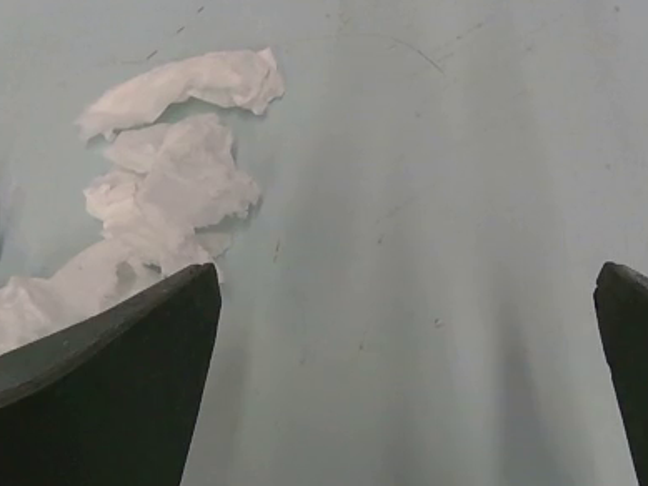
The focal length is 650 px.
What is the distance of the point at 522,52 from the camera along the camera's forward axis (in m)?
0.278

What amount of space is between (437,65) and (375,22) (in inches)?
1.61

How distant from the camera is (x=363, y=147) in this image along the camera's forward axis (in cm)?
26.9

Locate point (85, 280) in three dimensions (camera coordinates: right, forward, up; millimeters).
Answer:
(-89, 261, -14)

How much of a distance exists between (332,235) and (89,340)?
0.152 m

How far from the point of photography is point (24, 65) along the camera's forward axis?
32.5 cm

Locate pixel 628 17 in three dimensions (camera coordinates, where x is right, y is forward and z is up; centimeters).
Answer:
(13.9, 27.8, 10.4)

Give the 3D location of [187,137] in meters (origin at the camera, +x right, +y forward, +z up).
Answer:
(-0.054, 0.267, 0.043)

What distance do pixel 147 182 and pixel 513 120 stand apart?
0.149m

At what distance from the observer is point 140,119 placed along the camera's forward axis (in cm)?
29.2

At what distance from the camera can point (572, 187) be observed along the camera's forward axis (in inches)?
9.58

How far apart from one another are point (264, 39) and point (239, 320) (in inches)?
5.50

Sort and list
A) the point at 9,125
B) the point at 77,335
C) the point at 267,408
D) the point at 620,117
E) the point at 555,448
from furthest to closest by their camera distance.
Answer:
the point at 9,125
the point at 620,117
the point at 267,408
the point at 555,448
the point at 77,335

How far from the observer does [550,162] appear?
0.821 ft

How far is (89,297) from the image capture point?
10.14 inches

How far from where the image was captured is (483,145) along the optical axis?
25.9 centimetres

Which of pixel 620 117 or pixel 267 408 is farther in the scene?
pixel 620 117

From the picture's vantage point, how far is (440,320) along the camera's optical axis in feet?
0.752

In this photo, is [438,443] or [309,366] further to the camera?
[309,366]

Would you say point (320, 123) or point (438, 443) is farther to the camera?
point (320, 123)

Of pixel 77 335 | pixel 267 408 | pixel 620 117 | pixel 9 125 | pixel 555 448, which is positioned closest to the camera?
pixel 77 335

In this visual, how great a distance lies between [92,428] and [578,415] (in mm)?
160

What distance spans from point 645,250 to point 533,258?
41 millimetres
